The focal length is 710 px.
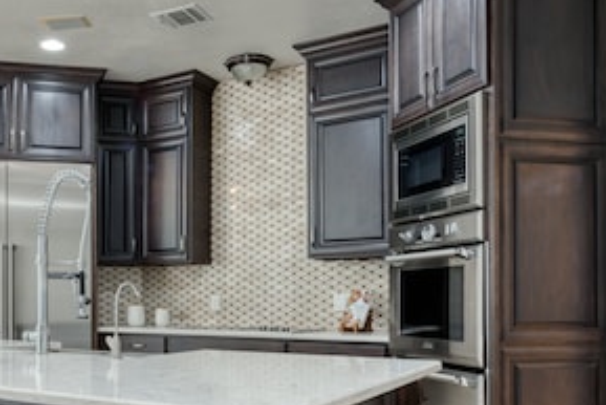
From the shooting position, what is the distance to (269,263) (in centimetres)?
524

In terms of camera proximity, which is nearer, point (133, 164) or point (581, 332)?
point (581, 332)

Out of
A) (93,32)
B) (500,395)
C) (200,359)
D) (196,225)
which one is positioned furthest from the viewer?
(196,225)

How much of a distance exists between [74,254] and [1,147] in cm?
91

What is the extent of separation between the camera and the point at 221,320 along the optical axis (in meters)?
5.36

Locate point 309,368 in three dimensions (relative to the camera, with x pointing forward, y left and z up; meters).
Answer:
(2.05, -0.02, -0.48)

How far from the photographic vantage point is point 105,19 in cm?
426

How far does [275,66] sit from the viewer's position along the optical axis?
5.25 metres

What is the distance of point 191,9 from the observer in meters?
4.19

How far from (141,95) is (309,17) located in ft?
5.39

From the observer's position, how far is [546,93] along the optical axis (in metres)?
3.38

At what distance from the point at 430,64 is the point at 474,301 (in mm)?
1199

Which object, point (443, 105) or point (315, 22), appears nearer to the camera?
point (443, 105)

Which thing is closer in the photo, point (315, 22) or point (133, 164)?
point (315, 22)

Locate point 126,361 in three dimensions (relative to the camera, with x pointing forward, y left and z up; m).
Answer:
(2.15, 0.55, -0.50)

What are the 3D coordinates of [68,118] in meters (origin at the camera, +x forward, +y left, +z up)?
(5.02, 1.69, 0.61)

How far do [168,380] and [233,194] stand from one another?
12.4 feet

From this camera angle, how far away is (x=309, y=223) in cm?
479

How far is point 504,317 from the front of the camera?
317cm

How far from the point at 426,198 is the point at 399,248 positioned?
1.24ft

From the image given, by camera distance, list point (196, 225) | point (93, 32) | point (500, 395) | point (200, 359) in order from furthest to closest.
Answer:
point (196, 225), point (93, 32), point (500, 395), point (200, 359)

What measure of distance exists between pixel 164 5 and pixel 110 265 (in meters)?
2.04

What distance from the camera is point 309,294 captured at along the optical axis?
16.7 ft
